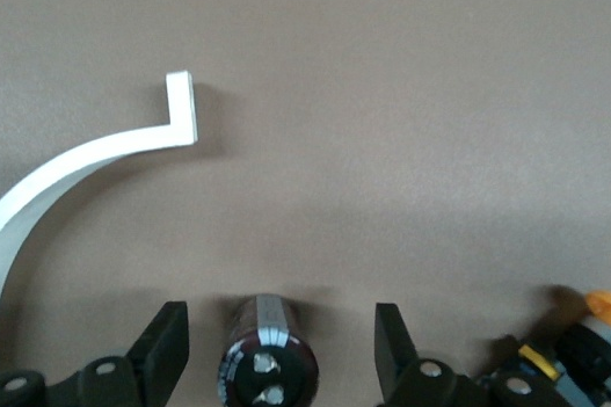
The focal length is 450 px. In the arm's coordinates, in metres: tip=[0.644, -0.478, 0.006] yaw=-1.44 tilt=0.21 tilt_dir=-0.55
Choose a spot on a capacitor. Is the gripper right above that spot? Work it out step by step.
Capacitor: pixel (267, 375)
Spot straight below the gripper: (280, 338)
Error right in the image ≈ -0.006 m
Error up in the image ≈ 0.001 m
Image right, in the arm's axes = (cos(yaw), sin(yaw)) = (cos(-1.44), sin(-1.44)) = (0.130, -0.991)
Image up, in the arm's axes = (-sin(yaw), cos(yaw)) = (0.991, 0.130)
Move = error right × image right + error up × image up = -0.006 × (0.130, -0.991) + 0.001 × (0.991, 0.130) = (0.000, 0.006) m
Goal = tip + move = (0.644, -0.478) + (0.000, 0.006) = (0.644, -0.472) m
Distance to move = √(0.000² + 0.006²) = 0.006 m
Lined up (within 0.02 m)? 0.006 < 0.02, so yes
